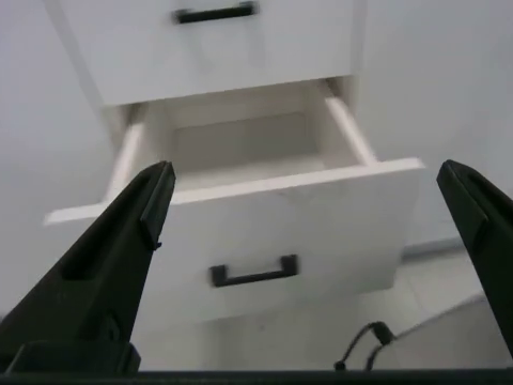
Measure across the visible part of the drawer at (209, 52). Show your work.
Actual size ~ 35.7 cm
Edges: (79, 52), (351, 52)
Apparent size = 351 - 79 = 272 px
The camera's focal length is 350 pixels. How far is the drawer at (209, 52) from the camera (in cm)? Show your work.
Distance from the camera = focal length * actual size / apparent size = 350 * 35.7 / 272 = 45.9 cm
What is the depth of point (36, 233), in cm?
61.0
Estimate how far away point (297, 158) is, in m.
0.656
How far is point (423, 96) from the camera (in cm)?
55.8
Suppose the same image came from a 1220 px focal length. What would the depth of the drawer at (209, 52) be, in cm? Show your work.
Distance from the camera = focal length * actual size / apparent size = 1220 * 35.7 / 272 = 160.1 cm
